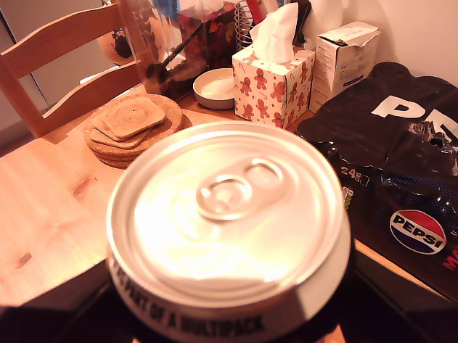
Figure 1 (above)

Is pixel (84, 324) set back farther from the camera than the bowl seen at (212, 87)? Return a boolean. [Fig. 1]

false

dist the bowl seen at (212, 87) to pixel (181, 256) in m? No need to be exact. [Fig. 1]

0.69 metres

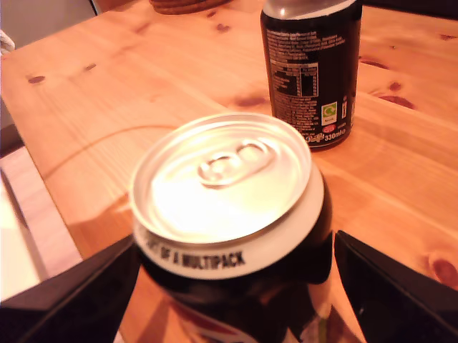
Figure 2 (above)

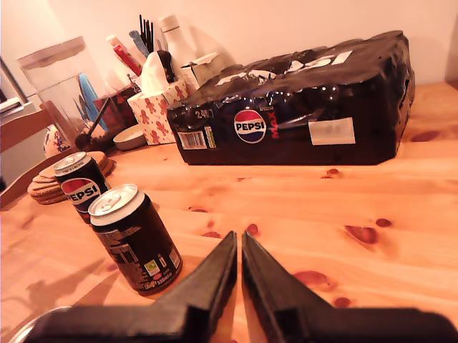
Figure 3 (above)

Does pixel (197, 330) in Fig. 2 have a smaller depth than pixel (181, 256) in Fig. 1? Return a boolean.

false

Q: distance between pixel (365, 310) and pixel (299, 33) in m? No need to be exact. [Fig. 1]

0.57 metres

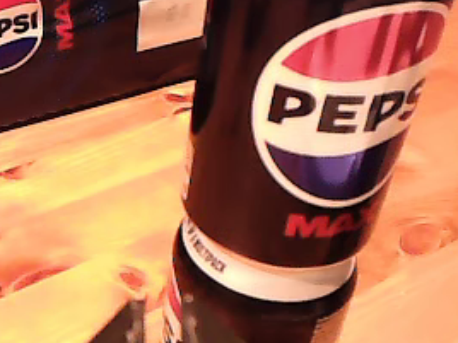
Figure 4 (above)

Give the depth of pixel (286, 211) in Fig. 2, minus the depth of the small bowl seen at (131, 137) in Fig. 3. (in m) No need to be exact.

-0.84 metres

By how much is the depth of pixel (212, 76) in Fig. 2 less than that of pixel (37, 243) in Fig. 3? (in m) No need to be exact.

0.18 metres

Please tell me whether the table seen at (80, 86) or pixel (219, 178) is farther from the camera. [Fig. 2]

the table seen at (80, 86)

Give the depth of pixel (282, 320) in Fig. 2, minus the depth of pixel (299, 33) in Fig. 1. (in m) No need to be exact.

-0.49 metres

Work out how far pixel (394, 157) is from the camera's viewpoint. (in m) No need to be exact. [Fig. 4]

0.23 metres

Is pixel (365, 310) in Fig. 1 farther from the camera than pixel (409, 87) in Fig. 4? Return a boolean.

false

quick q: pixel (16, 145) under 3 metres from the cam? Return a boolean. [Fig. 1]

true

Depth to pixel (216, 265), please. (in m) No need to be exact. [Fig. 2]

0.08 metres

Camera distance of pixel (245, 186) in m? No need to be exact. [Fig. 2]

0.09 metres

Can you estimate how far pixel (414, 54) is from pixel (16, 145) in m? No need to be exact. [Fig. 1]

2.04 metres

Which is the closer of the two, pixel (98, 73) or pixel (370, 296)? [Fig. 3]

pixel (370, 296)

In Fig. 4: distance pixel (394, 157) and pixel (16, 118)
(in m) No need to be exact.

0.31 metres

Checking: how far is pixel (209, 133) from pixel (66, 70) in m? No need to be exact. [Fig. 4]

0.29 metres

